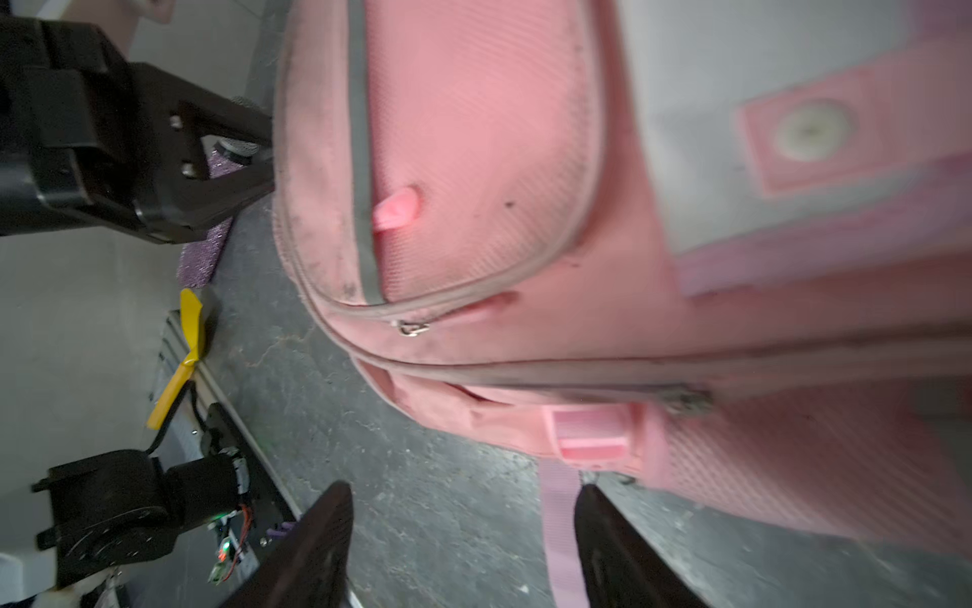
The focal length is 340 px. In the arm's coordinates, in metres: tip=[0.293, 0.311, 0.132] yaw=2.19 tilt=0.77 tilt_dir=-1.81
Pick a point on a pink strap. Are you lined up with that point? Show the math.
Pink strap: pixel (558, 478)
Going straight down, the gripper lands at: (541, 447)
Error right in the picture ≈ -0.015 m, ignoring height (the point only appears right of the landing spot because of the viewpoint)
Error up in the picture ≈ -0.035 m
Picture right, in the arm's axes = (cos(yaw), sin(yaw)) = (cos(2.19), sin(2.19)) = (-0.580, 0.814)
Picture up, in the arm's axes = (-sin(yaw), cos(yaw)) = (-0.814, -0.580)
Move = error right · picture right + error up · picture up = -0.015 · (-0.580, 0.814) + (-0.035) · (-0.814, -0.580) = (0.037, 0.008) m
Target = tip + move = (0.293, 0.311) + (0.037, 0.008) = (0.330, 0.319) m
Length of the move = √(0.037² + 0.008²) = 0.038 m
Lined up (within 0.02 m)? 0.038 ≥ 0.02, so no
